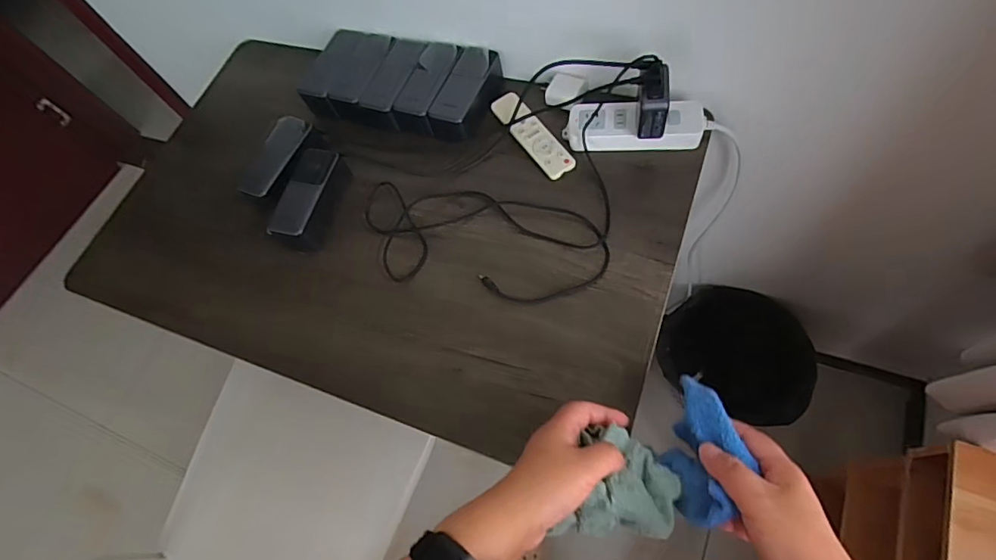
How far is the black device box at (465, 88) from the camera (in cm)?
68.8
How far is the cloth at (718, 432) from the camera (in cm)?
40.6
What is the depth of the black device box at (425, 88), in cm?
69.2
